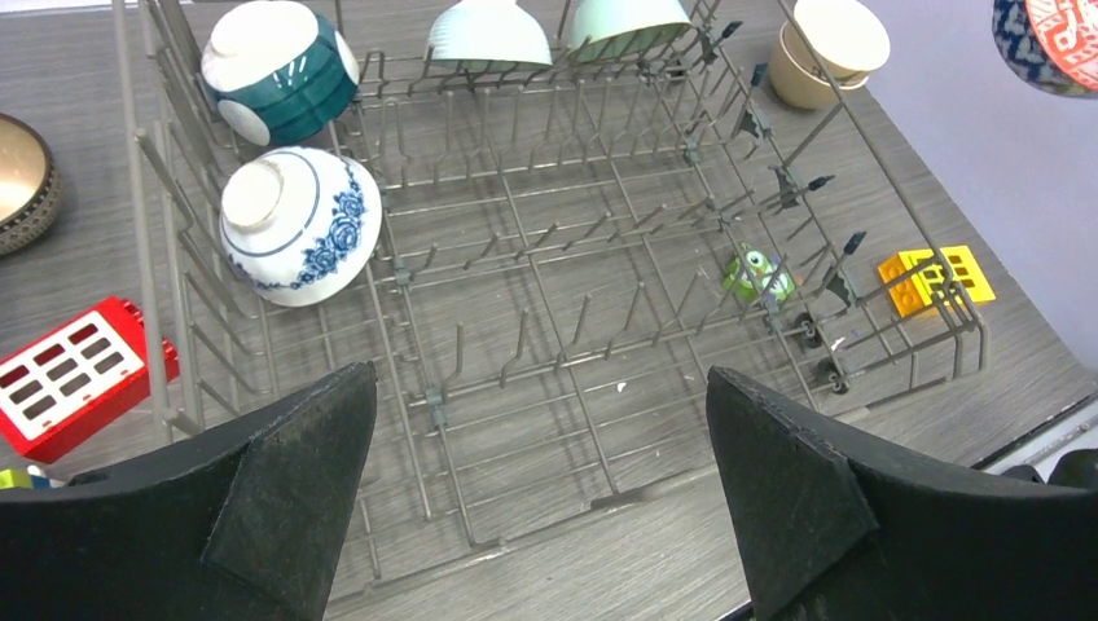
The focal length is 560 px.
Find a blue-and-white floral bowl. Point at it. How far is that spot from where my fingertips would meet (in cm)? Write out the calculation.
Where the fingertips would meet: pixel (539, 381), depth ≈ 14.9 cm
Blue-and-white floral bowl: pixel (299, 197), depth ≈ 35.6 cm
Ahead = object depth - fingertip depth = 35.6 - 14.9 = 20.7 cm
Right of the fingertips ≈ -15.6 cm
Down from the fingertips ≈ -9.3 cm
Distance = √(ahead² + right² + down²) = √(20.7² + (-15.6)² + (-9.3)²) = 27.5 cm
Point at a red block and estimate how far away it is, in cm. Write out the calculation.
Location: (74, 378)
Opposite edges: (47, 334), (103, 427)
Apparent size = √((103 - 47)² + (427 - 334)²) = 109 px
Real size ≈ 7.1 cm
Distance from the camera = focal length × real size / apparent size = 560 × 7.1 / 109 = 36.5 cm
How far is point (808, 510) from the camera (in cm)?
9.2
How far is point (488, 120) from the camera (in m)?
0.567
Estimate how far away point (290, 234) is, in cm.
35.4
